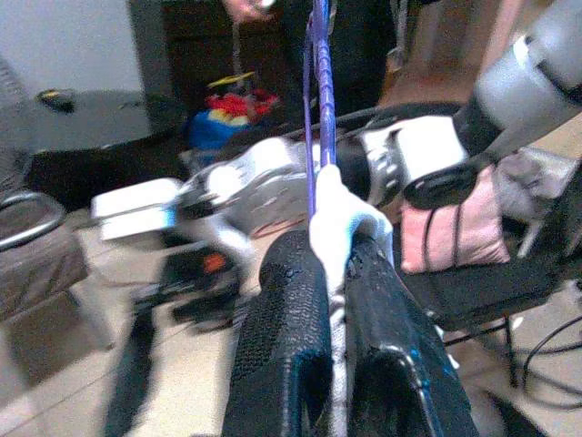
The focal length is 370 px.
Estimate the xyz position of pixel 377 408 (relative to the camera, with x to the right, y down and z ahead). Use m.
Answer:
(0.014, 0.031, 0.061)

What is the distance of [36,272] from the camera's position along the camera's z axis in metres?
0.875

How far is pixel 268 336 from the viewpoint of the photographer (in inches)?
2.42

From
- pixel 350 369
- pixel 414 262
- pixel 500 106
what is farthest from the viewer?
pixel 414 262

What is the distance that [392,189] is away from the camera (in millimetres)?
282

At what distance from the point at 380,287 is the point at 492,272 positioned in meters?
0.964

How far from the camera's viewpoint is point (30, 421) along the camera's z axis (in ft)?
3.011

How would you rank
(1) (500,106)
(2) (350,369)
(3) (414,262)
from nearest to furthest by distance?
(2) (350,369), (1) (500,106), (3) (414,262)

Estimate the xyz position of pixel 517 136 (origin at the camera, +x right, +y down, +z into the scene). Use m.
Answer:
(0.151, -0.057, 0.244)

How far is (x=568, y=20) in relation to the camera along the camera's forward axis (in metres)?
0.203

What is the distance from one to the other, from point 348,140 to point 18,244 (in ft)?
3.049

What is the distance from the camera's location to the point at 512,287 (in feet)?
2.859

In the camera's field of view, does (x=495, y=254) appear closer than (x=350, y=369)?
No

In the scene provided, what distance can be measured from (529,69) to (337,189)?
7.81 inches

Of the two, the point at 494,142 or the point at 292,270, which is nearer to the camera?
the point at 292,270

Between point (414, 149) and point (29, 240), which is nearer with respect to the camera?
point (414, 149)

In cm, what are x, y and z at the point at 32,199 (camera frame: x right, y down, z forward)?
(-71.4, -6.0, 100.1)

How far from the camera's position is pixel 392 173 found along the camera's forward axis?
27.8 centimetres

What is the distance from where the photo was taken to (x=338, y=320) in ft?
0.230

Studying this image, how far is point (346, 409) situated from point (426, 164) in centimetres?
23.7

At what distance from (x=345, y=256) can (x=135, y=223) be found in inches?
6.15

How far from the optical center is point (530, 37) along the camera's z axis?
0.736 feet

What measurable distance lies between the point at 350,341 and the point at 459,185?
243 millimetres
